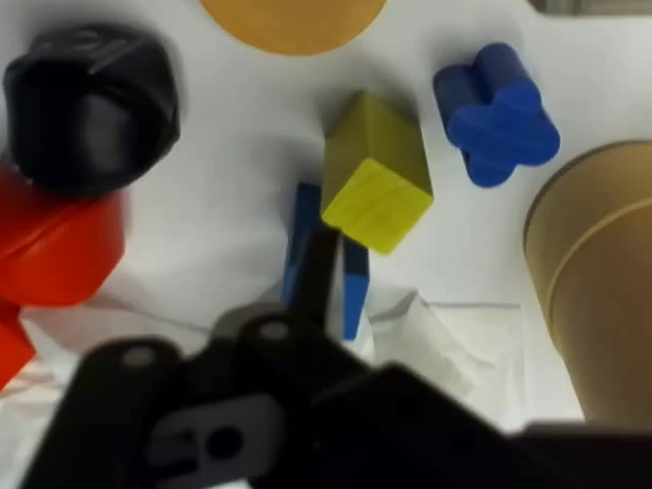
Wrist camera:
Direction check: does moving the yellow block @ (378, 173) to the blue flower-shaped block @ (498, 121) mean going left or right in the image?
right
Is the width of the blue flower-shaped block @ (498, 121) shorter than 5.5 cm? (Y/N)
Y
